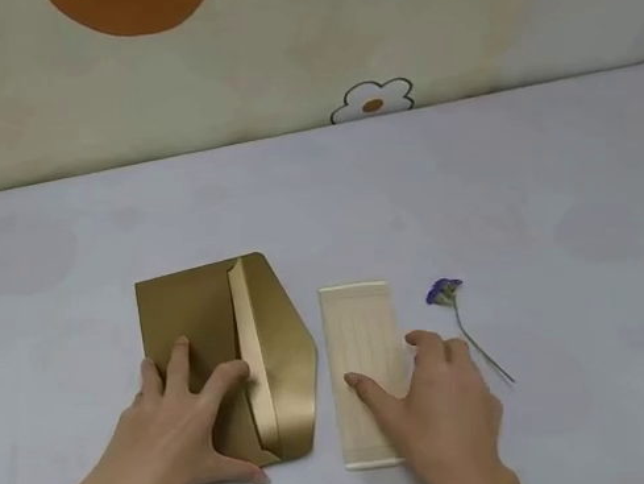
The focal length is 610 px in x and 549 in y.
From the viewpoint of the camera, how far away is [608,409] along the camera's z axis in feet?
1.648

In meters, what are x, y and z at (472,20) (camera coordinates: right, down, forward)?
(0.134, -0.219, 0.612)

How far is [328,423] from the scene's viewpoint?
1.694 ft

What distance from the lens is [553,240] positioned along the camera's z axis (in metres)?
0.599

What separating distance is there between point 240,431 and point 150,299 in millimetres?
176

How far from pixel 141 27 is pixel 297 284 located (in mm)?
280

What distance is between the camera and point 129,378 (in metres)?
0.545

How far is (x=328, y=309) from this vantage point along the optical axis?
1.872 feet

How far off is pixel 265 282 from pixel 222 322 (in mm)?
58

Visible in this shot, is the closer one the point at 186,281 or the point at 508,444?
the point at 508,444

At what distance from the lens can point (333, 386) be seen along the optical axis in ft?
1.748

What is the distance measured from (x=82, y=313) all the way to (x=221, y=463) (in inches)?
8.92

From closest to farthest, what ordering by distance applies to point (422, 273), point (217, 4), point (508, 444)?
1. point (508, 444)
2. point (217, 4)
3. point (422, 273)

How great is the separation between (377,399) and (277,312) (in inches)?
5.70

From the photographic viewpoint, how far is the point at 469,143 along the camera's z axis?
0.670 meters

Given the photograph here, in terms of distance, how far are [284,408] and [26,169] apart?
411 mm

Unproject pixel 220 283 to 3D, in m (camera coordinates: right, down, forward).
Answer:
(-0.097, 0.044, 0.580)

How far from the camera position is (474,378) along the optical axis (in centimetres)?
43.9

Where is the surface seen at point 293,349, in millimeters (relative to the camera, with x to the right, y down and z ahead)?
(-26, 108, 544)

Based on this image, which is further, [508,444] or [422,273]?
[422,273]

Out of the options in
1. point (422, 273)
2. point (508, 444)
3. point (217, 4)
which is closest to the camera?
point (508, 444)

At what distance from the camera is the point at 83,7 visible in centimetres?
51.2
